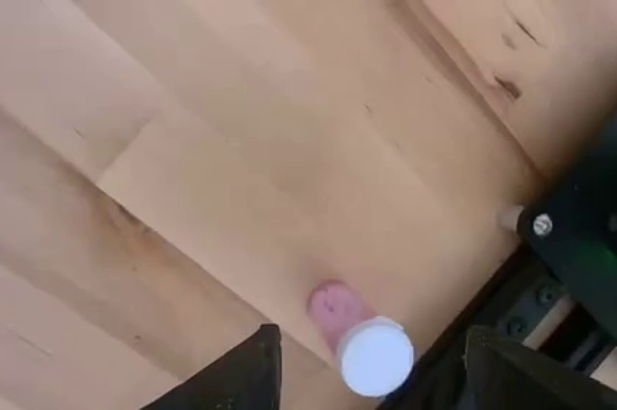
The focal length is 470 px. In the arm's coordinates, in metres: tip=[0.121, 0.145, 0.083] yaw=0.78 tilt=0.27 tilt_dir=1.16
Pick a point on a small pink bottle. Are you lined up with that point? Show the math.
Small pink bottle: pixel (359, 342)
Where the gripper would land: (301, 243)
Error right in the picture ≈ 0.007 m
Error up in the picture ≈ -0.020 m
Picture right, in the arm's axes = (cos(yaw), sin(yaw)) = (cos(0.78), sin(0.78)) = (0.711, 0.703)
Picture up, in the arm's axes = (-sin(yaw), cos(yaw)) = (-0.703, 0.711)
Move = error right · picture right + error up · picture up = 0.007 · (0.711, 0.703) + (-0.020) · (-0.703, 0.711) = (0.019, -0.009) m
Target = tip + move = (0.121, 0.145) + (0.019, -0.009) = (0.140, 0.136) m
Length of the move = √(0.019² + (-0.009)²) = 0.021 m
Lined up (within 0.02 m)? 0.021 ≥ 0.02, so no
